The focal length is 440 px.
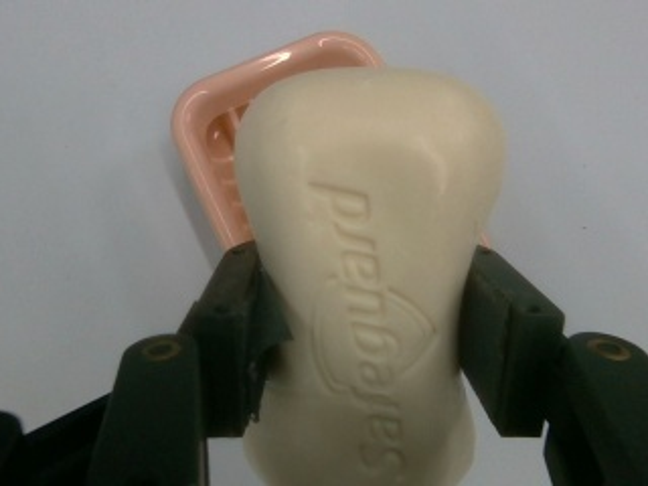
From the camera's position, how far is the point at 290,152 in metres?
0.077

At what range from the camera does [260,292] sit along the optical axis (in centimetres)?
8.6

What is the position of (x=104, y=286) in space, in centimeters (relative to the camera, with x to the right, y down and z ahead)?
(-8.9, 1.8, 17.5)

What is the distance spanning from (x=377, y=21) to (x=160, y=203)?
13.2 centimetres

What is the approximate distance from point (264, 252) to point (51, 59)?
17.3cm

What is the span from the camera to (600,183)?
0.665ft

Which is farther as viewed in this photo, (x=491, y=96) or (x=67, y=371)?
(x=491, y=96)

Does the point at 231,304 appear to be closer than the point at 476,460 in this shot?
Yes

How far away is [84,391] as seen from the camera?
16.8 cm

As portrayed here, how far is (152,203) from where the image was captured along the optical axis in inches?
7.22

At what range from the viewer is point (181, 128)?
6.18 inches

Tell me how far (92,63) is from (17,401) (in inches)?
5.68

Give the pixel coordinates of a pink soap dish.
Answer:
(221, 130)

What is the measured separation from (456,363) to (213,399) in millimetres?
47

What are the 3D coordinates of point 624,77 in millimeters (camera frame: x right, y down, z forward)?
(145, -80, 214)

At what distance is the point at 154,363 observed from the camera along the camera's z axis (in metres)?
0.064

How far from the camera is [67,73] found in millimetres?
191

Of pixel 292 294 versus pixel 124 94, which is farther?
pixel 124 94
